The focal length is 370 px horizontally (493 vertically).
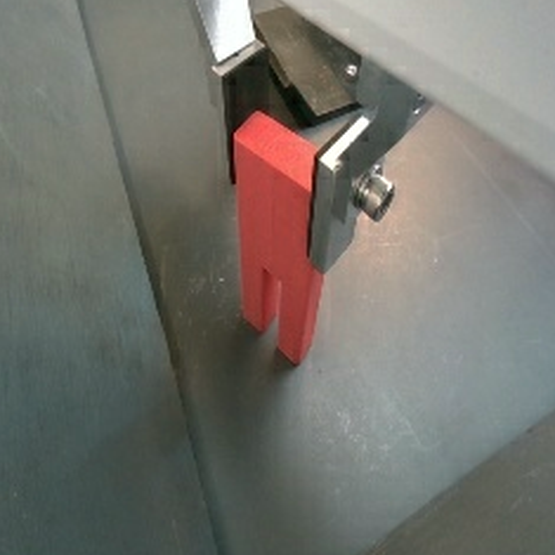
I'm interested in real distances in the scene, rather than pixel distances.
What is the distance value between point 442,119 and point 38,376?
12.15 inches

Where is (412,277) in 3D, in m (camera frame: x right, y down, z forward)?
(0.086, 0.000, 0.237)

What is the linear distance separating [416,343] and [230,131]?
14.4cm

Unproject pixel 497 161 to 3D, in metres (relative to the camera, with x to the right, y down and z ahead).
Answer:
(0.169, -0.067, 0.286)

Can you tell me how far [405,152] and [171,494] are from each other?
0.240 metres

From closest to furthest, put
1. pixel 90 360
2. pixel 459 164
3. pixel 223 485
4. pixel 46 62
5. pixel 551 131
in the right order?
pixel 551 131 < pixel 90 360 < pixel 223 485 < pixel 46 62 < pixel 459 164

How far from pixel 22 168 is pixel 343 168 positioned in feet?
0.556

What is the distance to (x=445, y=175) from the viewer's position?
10.88 inches

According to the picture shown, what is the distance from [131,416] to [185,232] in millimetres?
107

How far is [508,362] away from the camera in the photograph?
215 mm

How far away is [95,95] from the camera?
0.888ft

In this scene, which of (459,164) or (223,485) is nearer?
(223,485)

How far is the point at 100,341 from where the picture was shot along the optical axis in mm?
167

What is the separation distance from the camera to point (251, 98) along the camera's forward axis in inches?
5.53

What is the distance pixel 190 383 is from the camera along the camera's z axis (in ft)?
0.655

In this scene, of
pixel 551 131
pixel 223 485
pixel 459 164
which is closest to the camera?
pixel 551 131

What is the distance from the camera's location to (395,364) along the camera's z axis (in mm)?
211

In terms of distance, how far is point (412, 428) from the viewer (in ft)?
0.644

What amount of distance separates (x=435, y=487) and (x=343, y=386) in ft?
0.189

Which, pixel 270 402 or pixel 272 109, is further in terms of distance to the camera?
pixel 272 109

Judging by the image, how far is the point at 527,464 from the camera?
0.175 m

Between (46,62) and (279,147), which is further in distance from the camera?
(46,62)

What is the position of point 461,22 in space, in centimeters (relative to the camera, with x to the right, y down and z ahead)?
(3.2, -3.3, 6.4)
